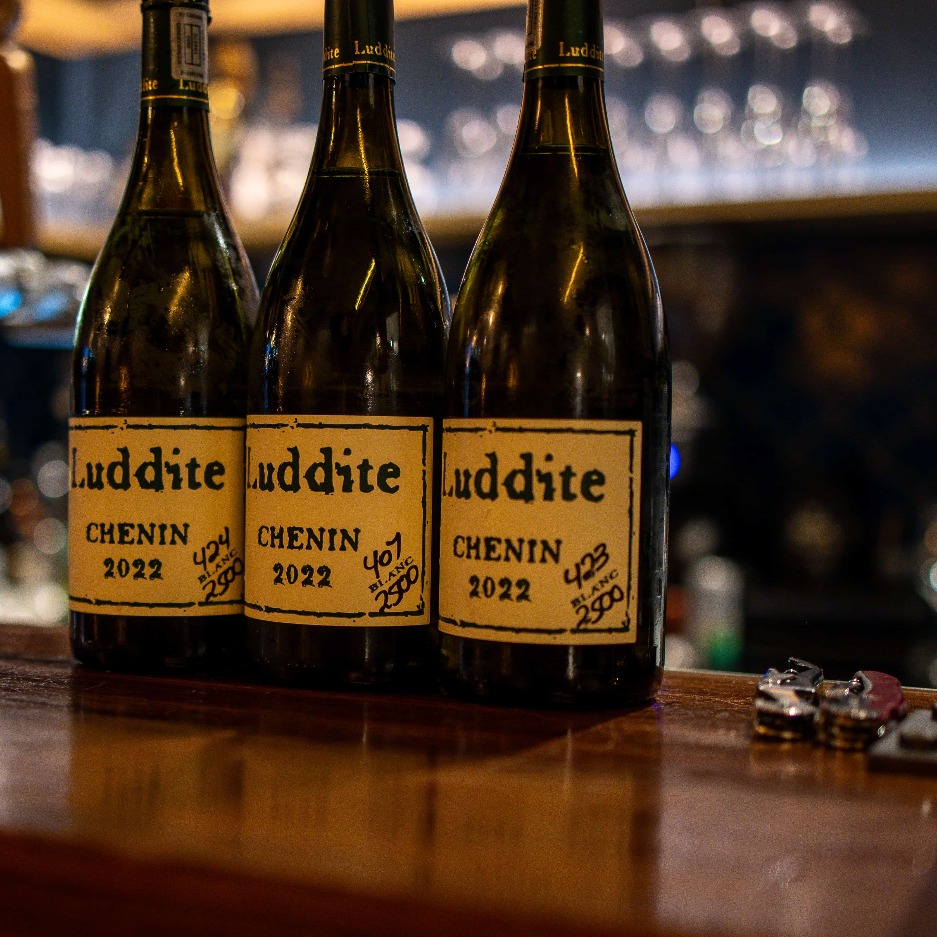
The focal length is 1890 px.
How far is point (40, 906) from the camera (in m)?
0.495
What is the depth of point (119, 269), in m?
0.773
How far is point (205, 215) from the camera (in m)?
0.780
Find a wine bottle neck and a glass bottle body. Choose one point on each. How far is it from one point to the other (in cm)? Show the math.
Wine bottle neck: at (563, 115), depth ≈ 70.3 cm
Glass bottle body: at (565, 366), depth ≈ 66.6 cm
Gap in the image plane ≈ 9.7 cm
Depth gap = 70.3 − 66.6 = 3.7 cm
Straight-line distance = √(gap in the image plane² + depth gap²) = √(9.7² + 3.7²) = 10.4 cm
